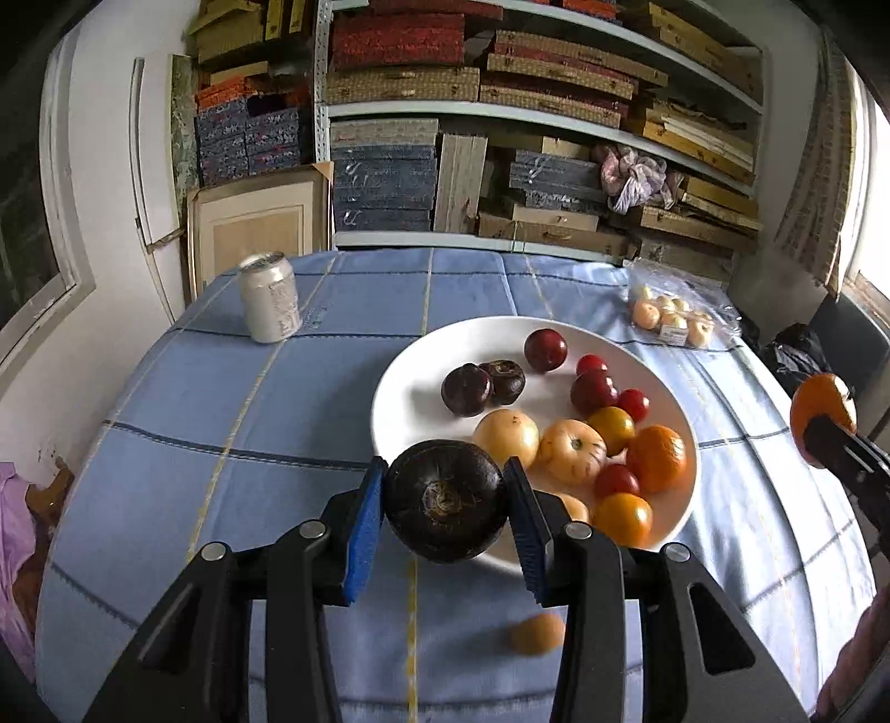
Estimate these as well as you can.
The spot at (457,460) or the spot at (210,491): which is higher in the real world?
the spot at (457,460)
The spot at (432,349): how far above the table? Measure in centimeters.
2.6 cm
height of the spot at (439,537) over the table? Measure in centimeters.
10.6 cm
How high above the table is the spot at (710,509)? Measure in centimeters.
0.0 cm
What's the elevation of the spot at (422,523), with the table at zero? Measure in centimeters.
10.8 cm
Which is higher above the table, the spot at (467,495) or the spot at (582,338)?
the spot at (467,495)
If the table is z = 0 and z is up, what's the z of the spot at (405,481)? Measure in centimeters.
11.2 cm
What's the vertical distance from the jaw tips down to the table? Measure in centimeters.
9.6 cm
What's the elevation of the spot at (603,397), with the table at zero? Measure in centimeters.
3.6 cm
